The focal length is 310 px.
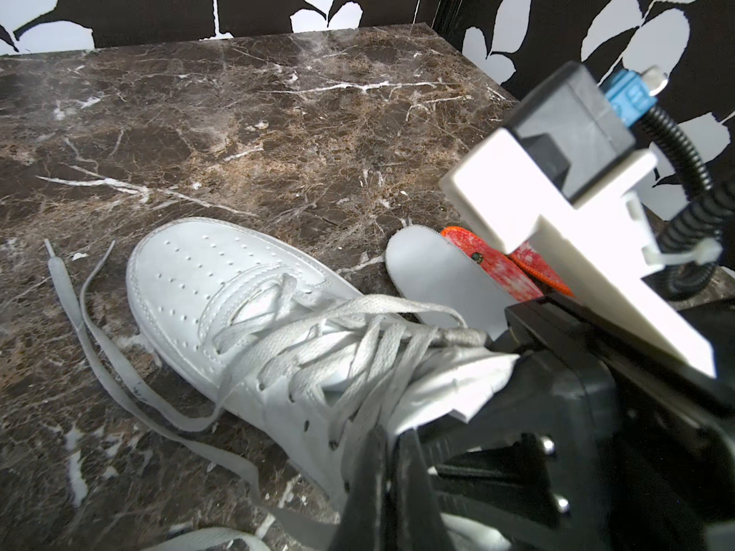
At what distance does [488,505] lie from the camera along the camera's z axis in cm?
10.3

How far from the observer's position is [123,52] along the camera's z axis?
14.11 inches

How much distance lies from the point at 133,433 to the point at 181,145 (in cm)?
24.3

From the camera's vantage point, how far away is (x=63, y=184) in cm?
26.4

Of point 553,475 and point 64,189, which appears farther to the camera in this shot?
point 64,189

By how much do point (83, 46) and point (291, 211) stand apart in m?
0.318

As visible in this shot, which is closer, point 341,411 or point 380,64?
point 341,411

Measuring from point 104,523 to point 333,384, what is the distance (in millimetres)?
161

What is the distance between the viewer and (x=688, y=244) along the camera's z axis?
88 mm

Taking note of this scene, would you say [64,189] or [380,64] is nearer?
[64,189]

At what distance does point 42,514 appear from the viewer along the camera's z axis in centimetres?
17.1

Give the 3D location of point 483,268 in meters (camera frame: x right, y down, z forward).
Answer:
(0.109, -0.006, 0.287)

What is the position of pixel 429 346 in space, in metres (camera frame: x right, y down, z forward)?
(0.023, 0.024, 0.115)

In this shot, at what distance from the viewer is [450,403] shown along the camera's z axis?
0.095 metres

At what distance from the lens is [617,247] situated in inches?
3.27

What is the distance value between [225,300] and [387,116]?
0.349 meters

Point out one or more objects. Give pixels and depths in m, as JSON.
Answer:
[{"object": "white shoe", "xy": [217, 295], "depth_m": 0.157}, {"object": "table", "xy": [236, 119], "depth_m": 0.346}]

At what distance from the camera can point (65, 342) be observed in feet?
0.689
